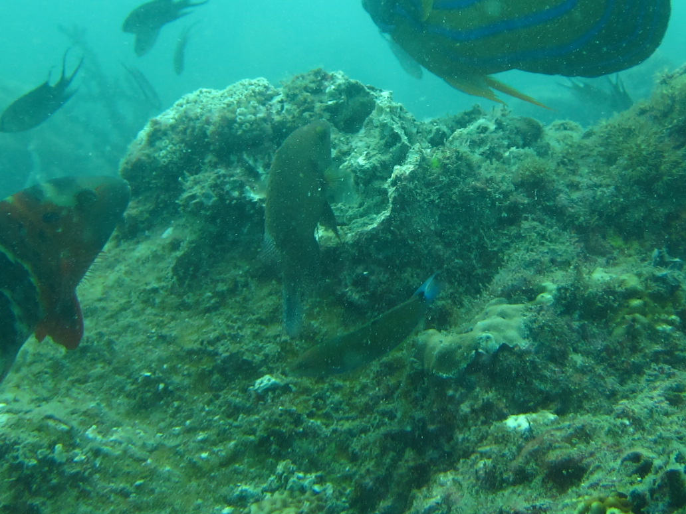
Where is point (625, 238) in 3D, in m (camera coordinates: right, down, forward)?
(1.43, -0.10, 2.90)

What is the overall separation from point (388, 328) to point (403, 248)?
0.63 meters

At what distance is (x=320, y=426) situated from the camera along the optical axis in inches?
98.3

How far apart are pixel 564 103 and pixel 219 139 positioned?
11.3 meters

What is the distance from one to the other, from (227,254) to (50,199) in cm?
104

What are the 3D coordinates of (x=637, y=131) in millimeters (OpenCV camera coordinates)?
(1592, -680, 3009)

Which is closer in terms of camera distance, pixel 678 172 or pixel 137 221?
pixel 678 172

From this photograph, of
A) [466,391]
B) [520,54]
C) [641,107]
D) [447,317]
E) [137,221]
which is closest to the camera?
[520,54]

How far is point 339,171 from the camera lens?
294 centimetres

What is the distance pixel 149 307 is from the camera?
10.3 ft

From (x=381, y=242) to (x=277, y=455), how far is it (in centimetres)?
95

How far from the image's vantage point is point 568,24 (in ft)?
3.83

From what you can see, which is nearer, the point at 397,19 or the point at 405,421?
the point at 397,19

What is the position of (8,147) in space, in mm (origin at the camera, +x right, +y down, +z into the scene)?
(-7634, -2749, 15491)

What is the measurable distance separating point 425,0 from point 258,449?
72.7 inches

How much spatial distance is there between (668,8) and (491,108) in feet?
9.87

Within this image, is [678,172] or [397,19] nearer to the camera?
[397,19]

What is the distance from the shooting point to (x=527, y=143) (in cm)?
356

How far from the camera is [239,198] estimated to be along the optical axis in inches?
125

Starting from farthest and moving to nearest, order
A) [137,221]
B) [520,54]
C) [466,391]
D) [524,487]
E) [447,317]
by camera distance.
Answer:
1. [137,221]
2. [447,317]
3. [466,391]
4. [524,487]
5. [520,54]

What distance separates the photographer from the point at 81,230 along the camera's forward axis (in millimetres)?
2291

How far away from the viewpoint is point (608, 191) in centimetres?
292

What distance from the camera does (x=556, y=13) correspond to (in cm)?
116
